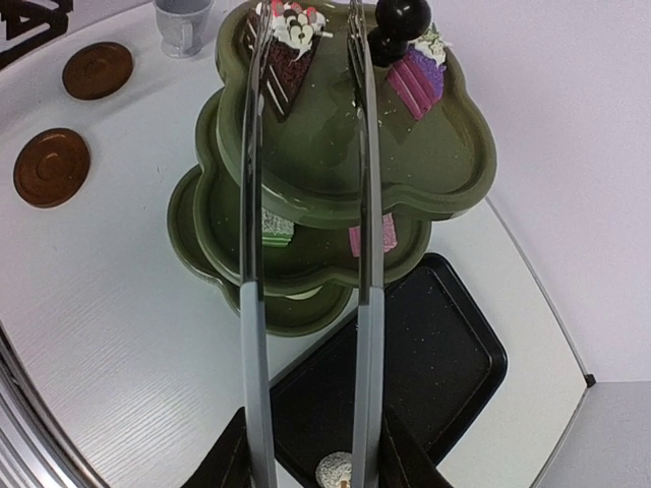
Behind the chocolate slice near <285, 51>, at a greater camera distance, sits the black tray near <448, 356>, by 29.1 centimetres.
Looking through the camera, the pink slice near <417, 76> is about 19.7 centimetres away.
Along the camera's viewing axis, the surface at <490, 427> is 45.8 centimetres out.
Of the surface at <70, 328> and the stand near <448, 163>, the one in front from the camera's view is the stand near <448, 163>.
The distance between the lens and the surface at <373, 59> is 17.7 centimetres.
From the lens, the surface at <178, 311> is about 36.6 centimetres away.
